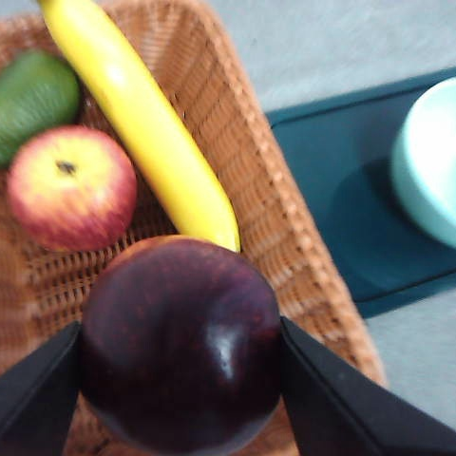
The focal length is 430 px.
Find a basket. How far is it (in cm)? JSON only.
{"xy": [6, 294], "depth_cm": 24.5}
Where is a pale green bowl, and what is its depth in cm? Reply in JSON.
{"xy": [434, 161], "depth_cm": 31.9}
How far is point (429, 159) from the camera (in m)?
0.319
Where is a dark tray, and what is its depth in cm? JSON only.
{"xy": [335, 140], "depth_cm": 32.8}
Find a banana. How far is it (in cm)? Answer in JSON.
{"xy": [161, 147], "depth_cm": 25.9}
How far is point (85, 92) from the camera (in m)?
0.279
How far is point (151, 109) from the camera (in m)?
0.264
